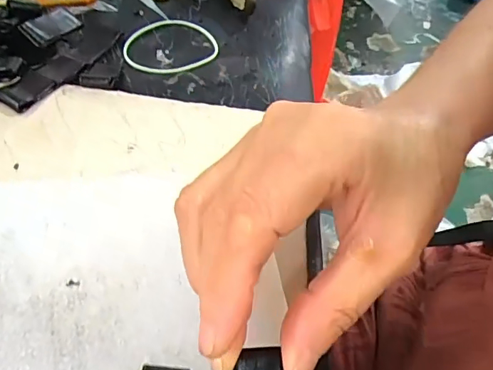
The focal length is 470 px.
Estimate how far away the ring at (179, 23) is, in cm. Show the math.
Edge pixels: (122, 48), (218, 48)
True size ~ 7.1 cm
Size in the image = 218 - 122 = 96 px
Distance from the camera = focal length * true size / size in the image = 470 * 7.1 / 96 = 34.8 cm
